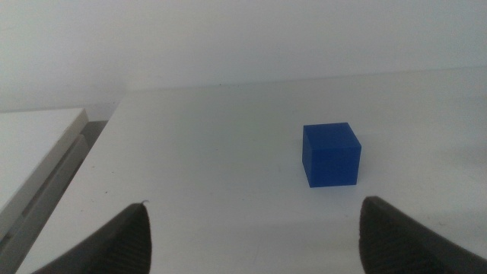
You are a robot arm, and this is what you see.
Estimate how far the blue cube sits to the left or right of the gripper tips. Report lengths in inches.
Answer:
Right: 3.4 in
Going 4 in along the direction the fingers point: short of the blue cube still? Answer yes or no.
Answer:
Yes
